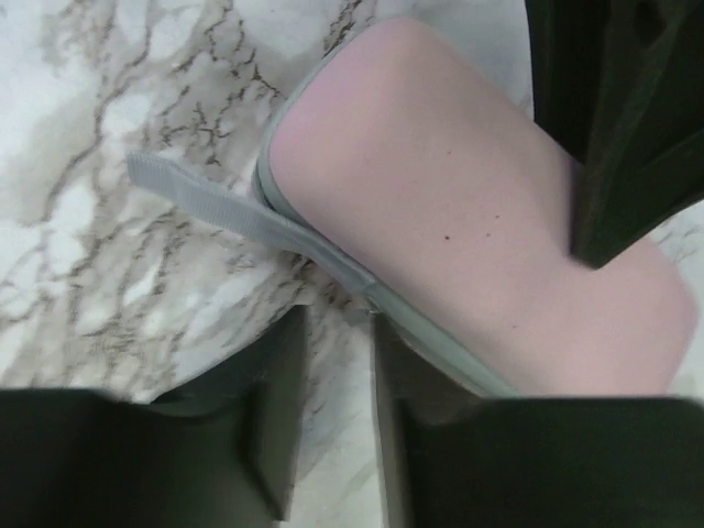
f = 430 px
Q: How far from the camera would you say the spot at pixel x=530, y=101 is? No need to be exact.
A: I'd estimate 22 centimeters.
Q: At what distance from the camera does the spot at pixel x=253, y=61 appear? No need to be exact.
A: Roughly 18 centimeters.
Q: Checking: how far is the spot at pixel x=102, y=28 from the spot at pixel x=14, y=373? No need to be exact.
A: My estimate is 13 centimeters.
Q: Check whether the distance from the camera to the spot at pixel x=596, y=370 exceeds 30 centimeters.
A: No.
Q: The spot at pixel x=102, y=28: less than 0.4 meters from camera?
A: Yes.
